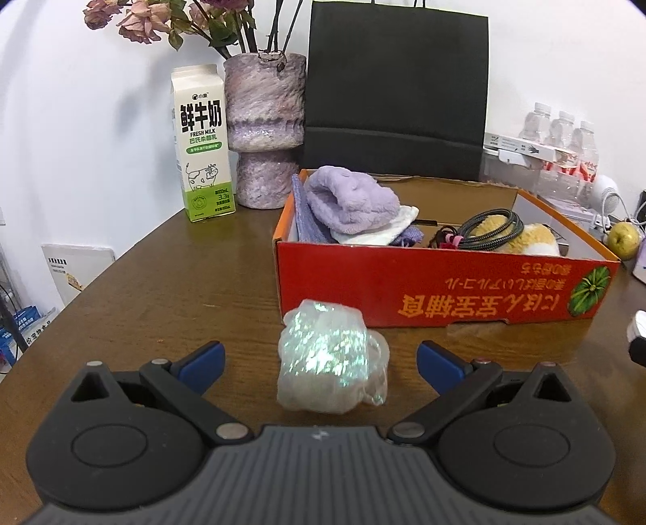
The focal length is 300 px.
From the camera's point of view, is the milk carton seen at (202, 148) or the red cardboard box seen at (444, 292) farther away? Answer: The milk carton lies farther out.
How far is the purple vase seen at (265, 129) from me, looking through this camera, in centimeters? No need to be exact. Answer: I'd estimate 38cm.
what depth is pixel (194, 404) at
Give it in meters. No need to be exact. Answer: The camera is 0.07m from pixel (194, 404).
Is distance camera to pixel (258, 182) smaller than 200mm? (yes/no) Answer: No.
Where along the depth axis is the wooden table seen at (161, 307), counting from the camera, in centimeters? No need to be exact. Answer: About 24cm from the camera.
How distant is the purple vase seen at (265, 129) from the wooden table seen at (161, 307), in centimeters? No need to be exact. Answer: It comes to 27cm.
